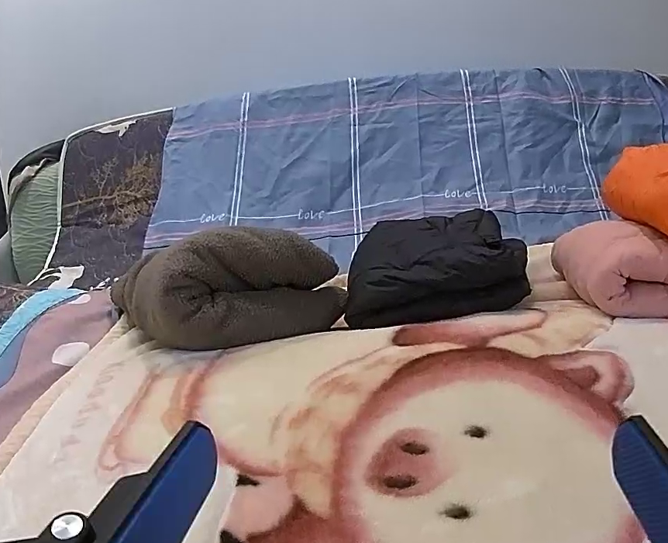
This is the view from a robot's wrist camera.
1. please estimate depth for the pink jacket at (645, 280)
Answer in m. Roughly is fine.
0.47m
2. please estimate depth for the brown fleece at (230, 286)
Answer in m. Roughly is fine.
0.57m
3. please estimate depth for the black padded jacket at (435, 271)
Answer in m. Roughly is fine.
0.56m
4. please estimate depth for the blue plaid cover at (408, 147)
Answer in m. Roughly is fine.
1.15m
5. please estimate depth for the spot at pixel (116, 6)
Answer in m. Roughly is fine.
1.30m
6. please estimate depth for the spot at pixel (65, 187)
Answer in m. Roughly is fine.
1.29m
